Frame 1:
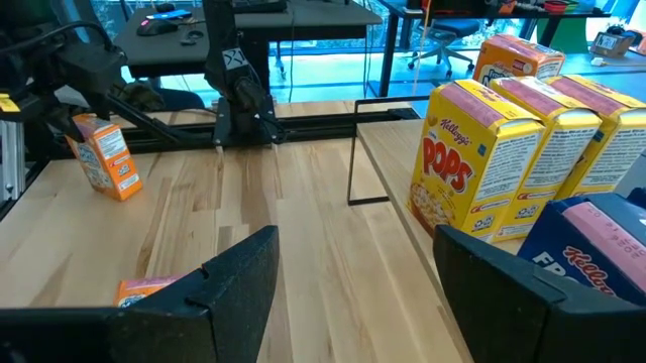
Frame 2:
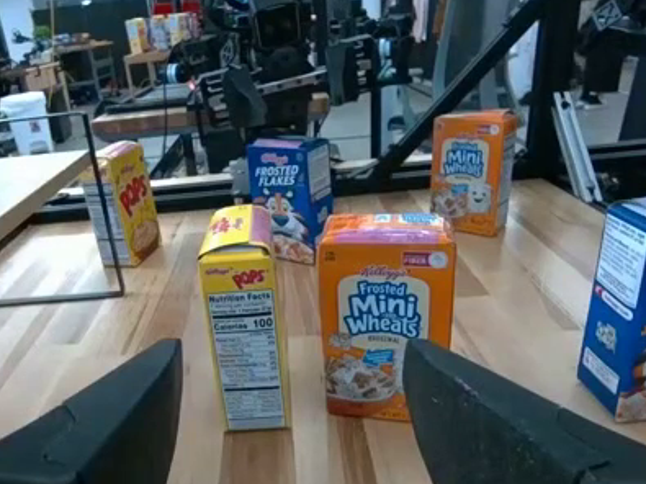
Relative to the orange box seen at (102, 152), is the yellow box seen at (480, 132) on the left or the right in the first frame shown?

right

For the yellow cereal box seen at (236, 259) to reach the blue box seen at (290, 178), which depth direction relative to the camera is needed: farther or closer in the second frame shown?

farther

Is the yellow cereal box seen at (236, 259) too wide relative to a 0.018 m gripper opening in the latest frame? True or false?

true

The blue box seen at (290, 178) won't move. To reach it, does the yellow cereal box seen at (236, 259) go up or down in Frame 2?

up

